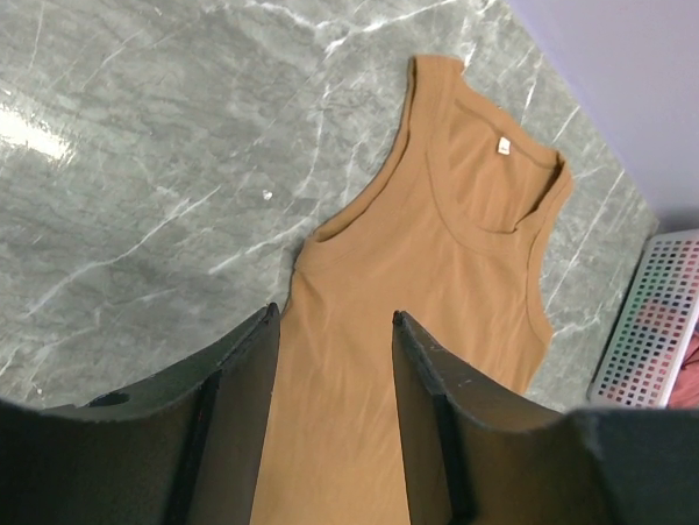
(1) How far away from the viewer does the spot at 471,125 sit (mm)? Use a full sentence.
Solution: The spot at 471,125 is at a depth of 424 mm.
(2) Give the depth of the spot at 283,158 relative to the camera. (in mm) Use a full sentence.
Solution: Along the camera's viewing axis, the spot at 283,158 is 320 mm out.
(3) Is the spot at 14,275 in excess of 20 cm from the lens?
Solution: Yes.
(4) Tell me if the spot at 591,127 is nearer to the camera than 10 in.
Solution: No.
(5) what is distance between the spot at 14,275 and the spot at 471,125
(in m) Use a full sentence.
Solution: The real-world distance between the spot at 14,275 and the spot at 471,125 is approximately 0.370 m.
